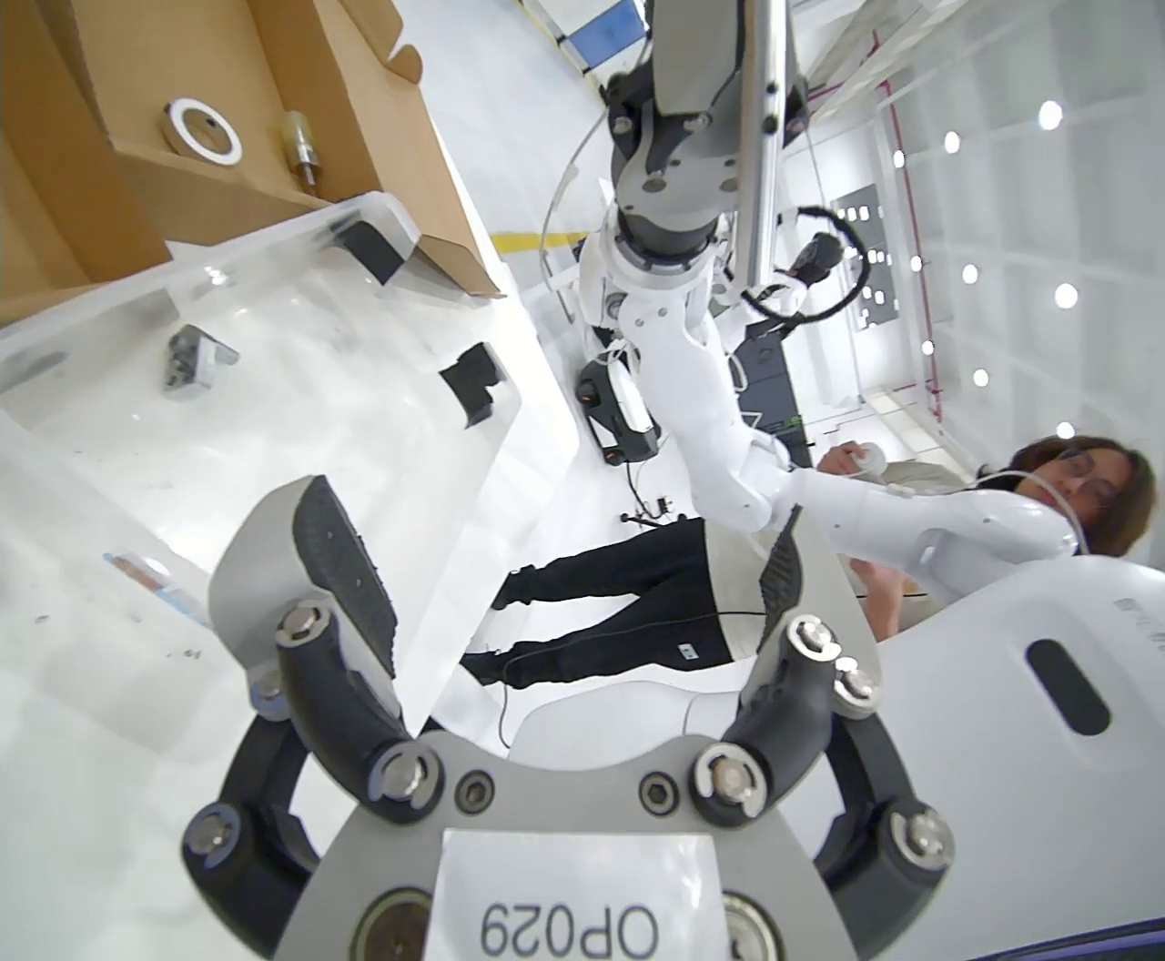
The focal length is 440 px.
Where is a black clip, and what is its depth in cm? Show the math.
Pixel: (469, 383)
Edge pixels: (454, 395), (504, 370)
Size in the image = sqrt((504 - 454)^2 + (395 - 370)^2) = 56 px
Physical size: about 5.4 cm
Distance from the camera = focal length * physical size / size in the image = 440 * 5.4 / 56 = 42.4 cm
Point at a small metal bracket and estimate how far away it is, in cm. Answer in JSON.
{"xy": [196, 359], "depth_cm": 23.7}
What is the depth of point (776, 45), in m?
0.13
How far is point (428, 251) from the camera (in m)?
0.42
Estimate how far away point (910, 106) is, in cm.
454.5
